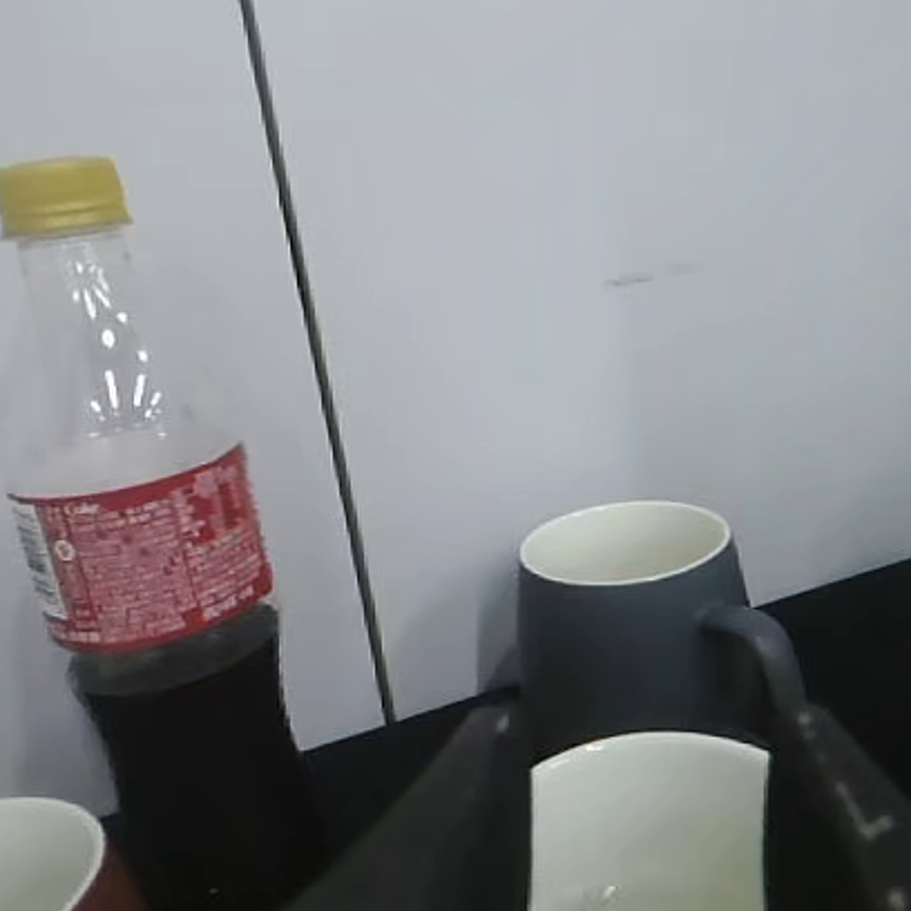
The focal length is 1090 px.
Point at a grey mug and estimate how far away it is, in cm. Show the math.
Position in the image: (641, 630)
Opposite edges: (519, 634), (759, 613)
Span in pixels = √((759 − 519)² + (634 − 613)²) = 241 px
Actual span ≈ 8.7 cm
Depth = focal length × actual span ÷ span in pixels = 1090 × 8.7 ÷ 241 = 39.3 cm
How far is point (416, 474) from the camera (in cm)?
44.1
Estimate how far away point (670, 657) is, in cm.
37.4
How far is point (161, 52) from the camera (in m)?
0.368
